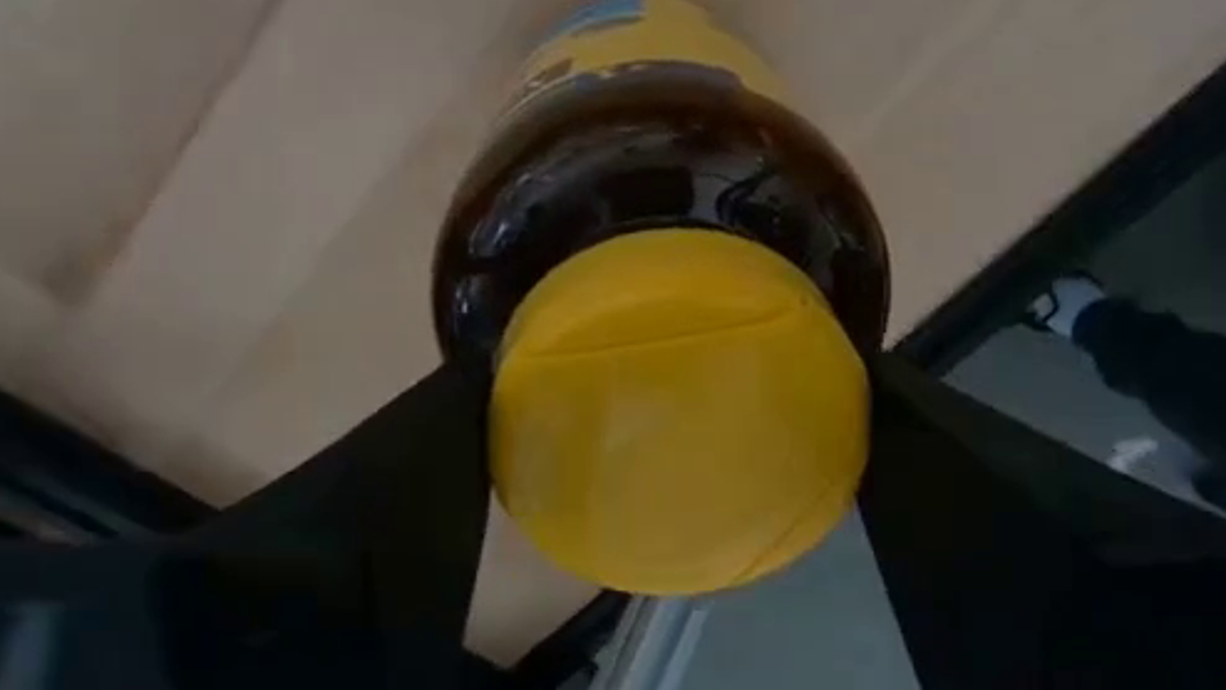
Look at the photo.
The real-world width of the yellow cap seen at (x=681, y=395) is close to four centimetres.
As far as I can tell, the yellow-capped bottle seen at (x=663, y=256) is nine centimetres from the camera.
